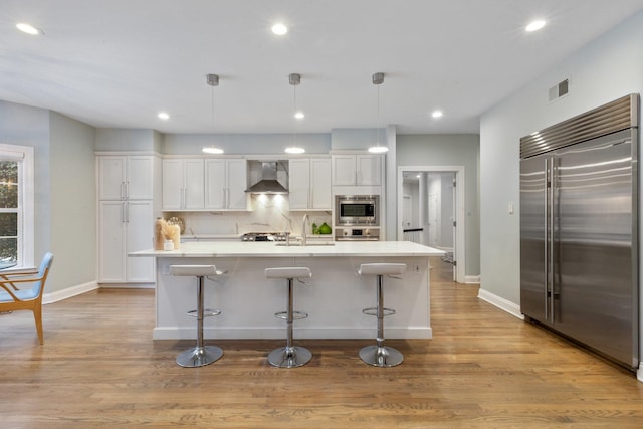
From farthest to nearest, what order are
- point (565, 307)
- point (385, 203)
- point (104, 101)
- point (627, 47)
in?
point (385, 203), point (104, 101), point (565, 307), point (627, 47)

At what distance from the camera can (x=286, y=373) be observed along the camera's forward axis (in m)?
2.37

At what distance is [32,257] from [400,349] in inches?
189

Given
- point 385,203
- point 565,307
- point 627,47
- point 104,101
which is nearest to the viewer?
point 627,47

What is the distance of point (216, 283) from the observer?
2.98m

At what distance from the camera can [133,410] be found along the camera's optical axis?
1.94 m

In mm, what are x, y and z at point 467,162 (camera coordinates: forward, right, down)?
(5340, 2535, -906)

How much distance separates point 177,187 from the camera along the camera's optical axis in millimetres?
5301

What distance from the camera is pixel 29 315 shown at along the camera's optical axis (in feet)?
12.3

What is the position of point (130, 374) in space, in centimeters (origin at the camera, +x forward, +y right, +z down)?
(237, -147, 123)

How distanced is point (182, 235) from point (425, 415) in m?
4.78

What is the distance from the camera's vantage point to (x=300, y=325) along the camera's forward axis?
9.89ft

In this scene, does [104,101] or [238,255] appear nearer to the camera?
[238,255]

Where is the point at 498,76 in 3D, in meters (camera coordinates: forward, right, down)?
(3.24, 1.87, -1.45)

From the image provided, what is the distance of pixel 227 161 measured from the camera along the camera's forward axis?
5.33 m

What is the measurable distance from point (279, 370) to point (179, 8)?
2757 millimetres

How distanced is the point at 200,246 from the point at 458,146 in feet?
14.7

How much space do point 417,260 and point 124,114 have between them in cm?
442

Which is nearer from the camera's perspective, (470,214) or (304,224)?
(304,224)

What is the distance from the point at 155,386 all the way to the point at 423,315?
2.35 m

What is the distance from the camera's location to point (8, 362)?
2.56m

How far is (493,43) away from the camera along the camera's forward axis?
103 inches

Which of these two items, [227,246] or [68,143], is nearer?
[227,246]
